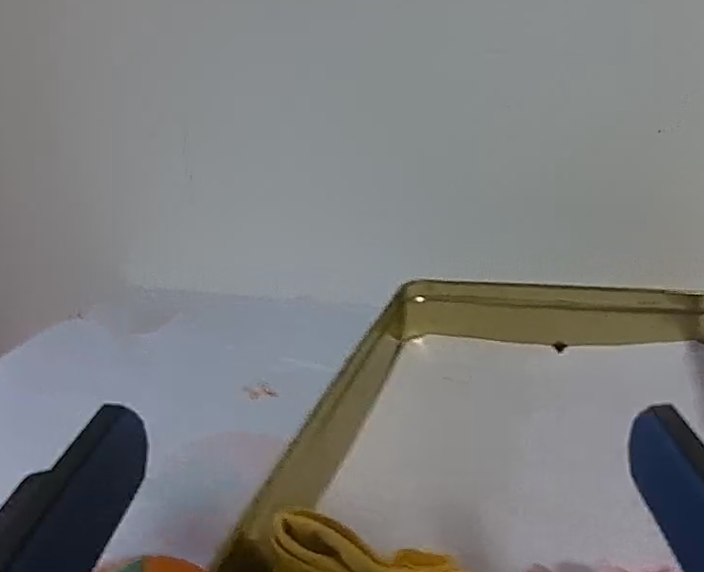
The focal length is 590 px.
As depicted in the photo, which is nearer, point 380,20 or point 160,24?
point 380,20

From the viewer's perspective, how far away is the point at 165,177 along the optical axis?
470 millimetres

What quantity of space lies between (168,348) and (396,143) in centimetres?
21.7

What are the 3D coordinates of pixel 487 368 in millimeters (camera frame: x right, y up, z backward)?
(77, -48, -326)

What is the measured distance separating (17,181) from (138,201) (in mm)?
173

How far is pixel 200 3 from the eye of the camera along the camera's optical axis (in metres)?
0.400

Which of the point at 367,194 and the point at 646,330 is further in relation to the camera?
the point at 367,194

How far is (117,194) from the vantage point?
0.495m

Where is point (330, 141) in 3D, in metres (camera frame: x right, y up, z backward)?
(-0.016, 0.103, -0.412)

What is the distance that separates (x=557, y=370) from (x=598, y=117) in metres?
0.165

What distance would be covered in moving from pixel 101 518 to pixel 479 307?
289mm

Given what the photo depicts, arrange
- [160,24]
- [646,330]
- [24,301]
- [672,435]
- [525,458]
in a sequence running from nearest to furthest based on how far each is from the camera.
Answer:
[672,435] < [525,458] < [646,330] < [160,24] < [24,301]

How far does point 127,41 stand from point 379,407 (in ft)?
1.174

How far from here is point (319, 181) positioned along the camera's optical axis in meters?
0.428

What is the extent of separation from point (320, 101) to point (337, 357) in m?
0.180

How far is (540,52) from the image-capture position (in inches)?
13.37

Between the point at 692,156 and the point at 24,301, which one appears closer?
the point at 692,156

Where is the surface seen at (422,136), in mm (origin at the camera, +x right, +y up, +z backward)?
(48, 102, -389)

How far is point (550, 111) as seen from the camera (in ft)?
1.158

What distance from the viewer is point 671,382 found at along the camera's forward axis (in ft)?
0.937

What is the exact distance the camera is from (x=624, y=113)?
33.7 cm

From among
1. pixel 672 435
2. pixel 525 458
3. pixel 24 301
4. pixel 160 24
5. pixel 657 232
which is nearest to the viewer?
pixel 672 435

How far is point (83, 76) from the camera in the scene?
460 mm
